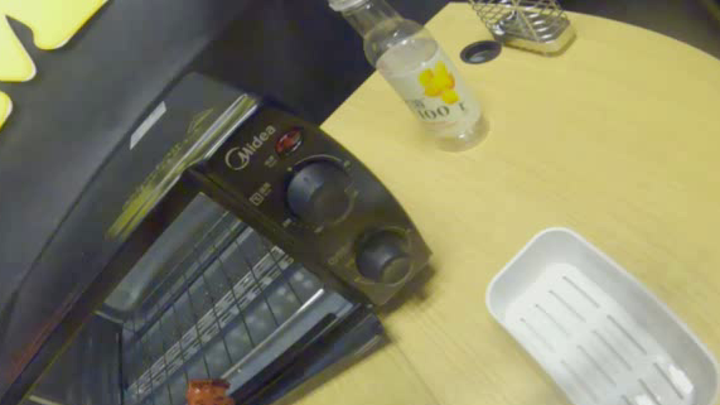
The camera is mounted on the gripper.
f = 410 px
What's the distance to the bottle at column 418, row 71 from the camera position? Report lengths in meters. Somewhere near 0.32 meters.
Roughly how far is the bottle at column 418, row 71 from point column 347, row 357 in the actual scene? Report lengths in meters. Best guess: 0.26 meters.
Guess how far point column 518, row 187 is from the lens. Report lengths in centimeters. That's 33 centimeters.
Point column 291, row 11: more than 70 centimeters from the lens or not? nope
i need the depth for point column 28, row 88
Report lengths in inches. Approximately 16 inches.
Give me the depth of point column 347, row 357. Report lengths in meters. About 0.27 meters.
